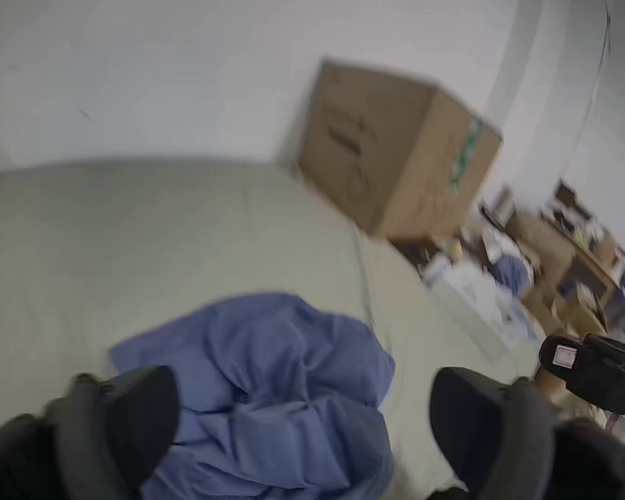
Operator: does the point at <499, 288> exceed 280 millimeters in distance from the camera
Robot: yes
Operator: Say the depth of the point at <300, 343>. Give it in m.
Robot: 0.399 meters.
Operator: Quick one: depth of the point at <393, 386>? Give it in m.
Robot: Looks like 0.410 meters.
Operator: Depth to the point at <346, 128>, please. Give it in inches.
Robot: Maybe 34.5 inches.
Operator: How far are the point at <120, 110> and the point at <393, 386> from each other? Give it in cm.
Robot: 115.2 centimeters or so.
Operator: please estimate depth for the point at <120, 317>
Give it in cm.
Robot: 34.6 centimeters from the camera.
